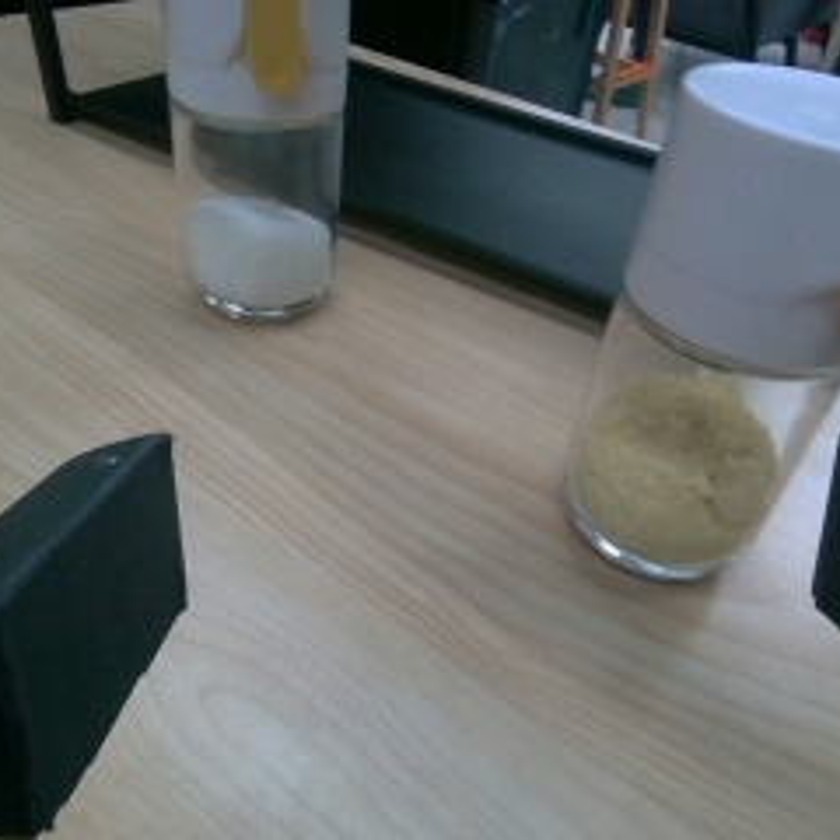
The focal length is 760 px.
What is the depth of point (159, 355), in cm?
27.8
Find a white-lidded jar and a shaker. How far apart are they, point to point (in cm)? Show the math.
White-lidded jar: at (260, 50), depth ≈ 22.1 cm
Shaker: at (827, 190), depth ≈ 13.9 cm
Gap across the image ≈ 13.9 cm
Depth gap = 22.1 − 13.9 = 8.2 cm
Distance = √(gap across the image² + depth gap²) = √(13.9² + 8.2²) = 16.1 cm
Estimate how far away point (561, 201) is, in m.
0.399
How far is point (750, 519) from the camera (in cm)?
20.7
